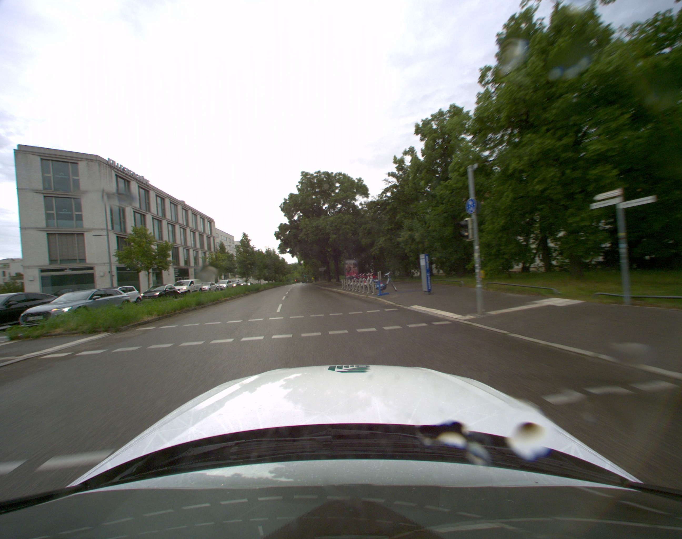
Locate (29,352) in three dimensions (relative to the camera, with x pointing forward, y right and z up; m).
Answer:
(5.82, -7.22, -1.90)

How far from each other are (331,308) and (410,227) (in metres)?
10.2

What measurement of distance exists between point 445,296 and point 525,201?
21.7 ft

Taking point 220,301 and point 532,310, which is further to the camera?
point 220,301

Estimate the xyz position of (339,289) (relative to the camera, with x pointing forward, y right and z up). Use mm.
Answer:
(20539, -474, -1712)

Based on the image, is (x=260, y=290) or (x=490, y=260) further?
(x=260, y=290)

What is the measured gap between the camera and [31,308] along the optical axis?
10049mm

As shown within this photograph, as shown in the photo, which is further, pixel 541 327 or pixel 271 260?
pixel 271 260

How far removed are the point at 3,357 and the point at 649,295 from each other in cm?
1492

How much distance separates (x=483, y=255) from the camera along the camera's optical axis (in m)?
15.4

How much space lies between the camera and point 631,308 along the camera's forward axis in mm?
6200

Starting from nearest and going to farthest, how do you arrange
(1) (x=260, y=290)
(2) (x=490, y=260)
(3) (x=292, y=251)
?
(2) (x=490, y=260) → (1) (x=260, y=290) → (3) (x=292, y=251)

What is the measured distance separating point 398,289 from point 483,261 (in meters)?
5.41

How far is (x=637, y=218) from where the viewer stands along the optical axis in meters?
10.3

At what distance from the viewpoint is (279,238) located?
99.2 feet

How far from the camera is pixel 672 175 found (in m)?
9.40

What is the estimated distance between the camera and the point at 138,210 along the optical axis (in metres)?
36.2

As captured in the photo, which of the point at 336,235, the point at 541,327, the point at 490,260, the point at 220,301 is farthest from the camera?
the point at 336,235

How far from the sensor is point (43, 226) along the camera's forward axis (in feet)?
88.9

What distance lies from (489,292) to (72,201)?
4332cm

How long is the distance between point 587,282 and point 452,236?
8754 mm

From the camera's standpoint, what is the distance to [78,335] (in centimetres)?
773

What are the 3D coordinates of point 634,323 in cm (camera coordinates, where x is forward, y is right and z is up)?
(516, 583, -110)
